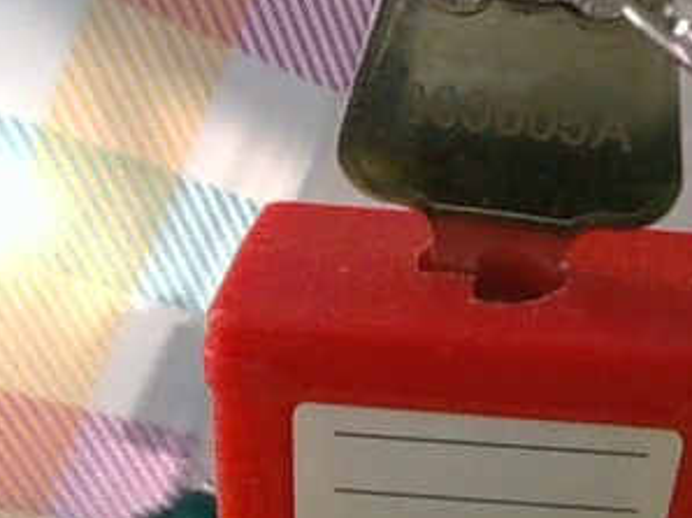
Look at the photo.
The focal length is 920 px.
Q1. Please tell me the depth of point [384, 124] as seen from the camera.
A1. 2.6 in.

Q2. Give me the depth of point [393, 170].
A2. 2.6 in.

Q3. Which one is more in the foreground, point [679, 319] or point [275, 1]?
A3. Point [679, 319].

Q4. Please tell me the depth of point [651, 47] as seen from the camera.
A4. 2.4 in.

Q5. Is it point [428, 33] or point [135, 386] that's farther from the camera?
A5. Point [135, 386].

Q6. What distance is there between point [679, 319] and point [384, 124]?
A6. 1.0 in.

